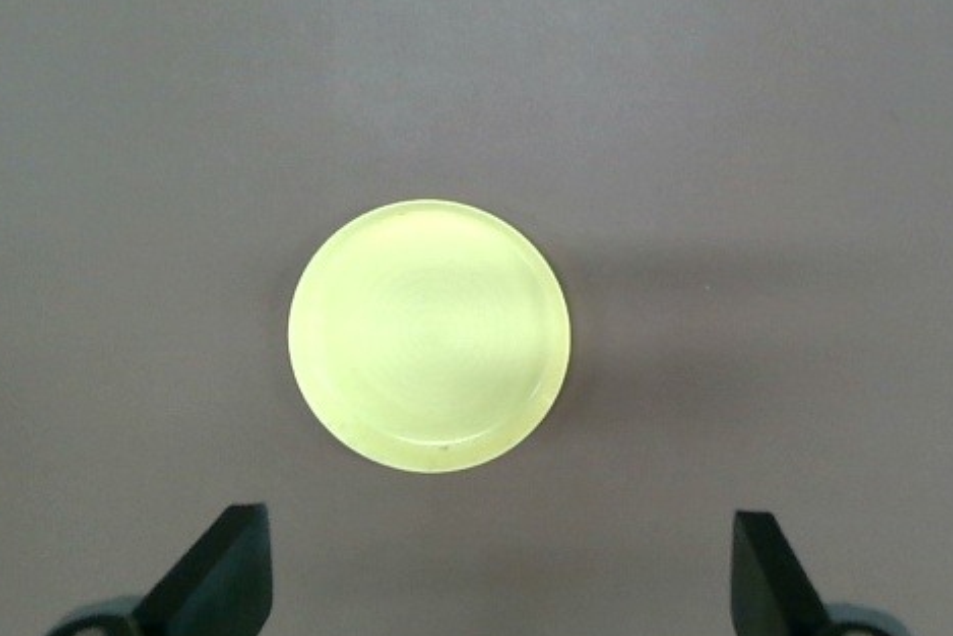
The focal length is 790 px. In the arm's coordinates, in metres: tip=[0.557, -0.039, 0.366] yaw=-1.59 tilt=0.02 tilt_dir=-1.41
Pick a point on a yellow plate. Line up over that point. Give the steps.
Yellow plate: at (429, 338)
Where the gripper would land: (528, 269)
Offset right in the image ≈ -0.067 m
Offset up in the image ≈ -0.047 m
Image right, in the arm's axes = (cos(yaw), sin(yaw)) = (cos(-1.59), sin(-1.59)) = (-0.019, -1.000)
Image up, in the arm's axes = (-sin(yaw), cos(yaw)) = (1.000, -0.019)
Move = offset right × image right + offset up × image up = -0.067 × (-0.019, -1.000) + (-0.047) × (1.000, -0.019) = (-0.046, 0.068) m
Target = tip + move = (0.557, -0.039) + (-0.046, 0.068) = (0.511, 0.029) m
Distance to move = √((-0.046)² + 0.068²) = 0.082 m
Lined up before moving (within 0.02 m)? 0.082 ≥ 0.02, so no
